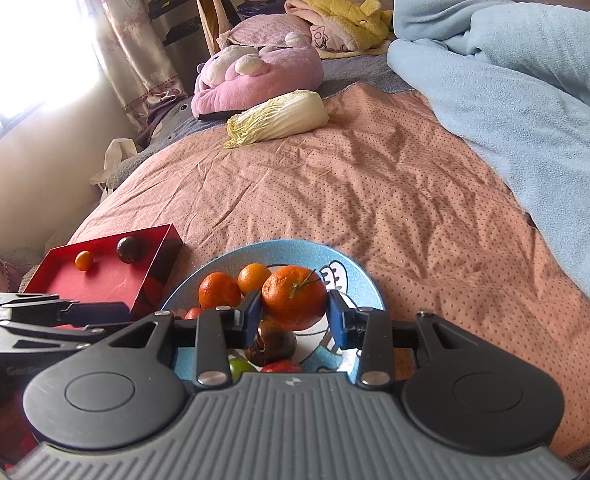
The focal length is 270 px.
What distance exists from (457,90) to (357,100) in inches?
8.34

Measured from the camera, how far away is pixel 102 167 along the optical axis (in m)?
1.268

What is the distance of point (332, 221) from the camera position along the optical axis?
284 mm

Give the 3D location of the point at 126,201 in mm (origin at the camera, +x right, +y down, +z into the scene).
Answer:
(-335, -61, 477)

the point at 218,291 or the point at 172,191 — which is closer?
the point at 218,291

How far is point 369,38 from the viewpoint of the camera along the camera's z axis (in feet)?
2.958

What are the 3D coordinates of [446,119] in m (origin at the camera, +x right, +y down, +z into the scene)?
(0.218, -0.161, 0.329)

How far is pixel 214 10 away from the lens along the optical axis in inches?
40.88

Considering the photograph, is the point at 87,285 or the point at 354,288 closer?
the point at 354,288

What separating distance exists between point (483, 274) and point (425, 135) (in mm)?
247

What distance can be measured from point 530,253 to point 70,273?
24.96 inches

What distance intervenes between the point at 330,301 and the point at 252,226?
0.689ft

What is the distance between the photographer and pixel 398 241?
0.242 m

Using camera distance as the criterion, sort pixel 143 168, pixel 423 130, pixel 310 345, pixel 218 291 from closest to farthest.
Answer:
pixel 310 345 < pixel 218 291 < pixel 423 130 < pixel 143 168

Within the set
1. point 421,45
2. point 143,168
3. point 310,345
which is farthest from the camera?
point 143,168

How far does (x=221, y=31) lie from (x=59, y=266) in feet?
4.308

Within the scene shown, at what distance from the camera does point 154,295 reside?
0.262 meters

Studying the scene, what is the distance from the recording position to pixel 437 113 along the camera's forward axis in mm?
357

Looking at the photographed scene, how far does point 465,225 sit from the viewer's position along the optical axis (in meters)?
0.240

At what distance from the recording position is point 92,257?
35.3 cm

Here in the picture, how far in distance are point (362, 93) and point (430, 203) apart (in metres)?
0.303

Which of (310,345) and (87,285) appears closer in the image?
(310,345)

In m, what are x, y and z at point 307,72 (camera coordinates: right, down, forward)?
(0.031, -0.366, 0.559)
